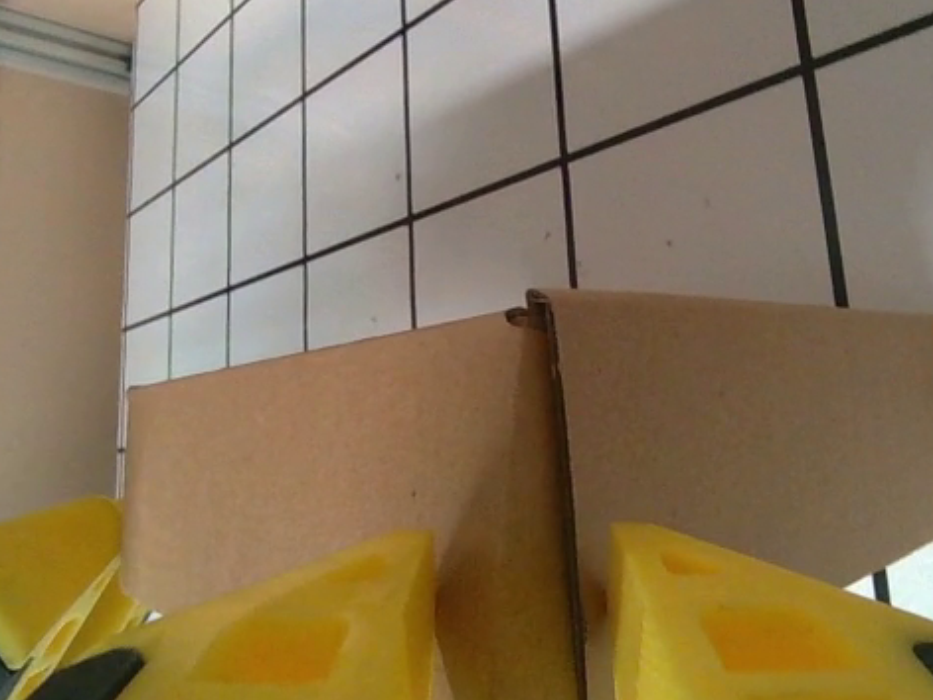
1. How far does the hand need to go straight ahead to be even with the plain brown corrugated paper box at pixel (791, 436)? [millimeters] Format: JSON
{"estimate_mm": 42}
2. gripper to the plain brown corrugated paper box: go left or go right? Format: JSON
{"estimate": "right"}
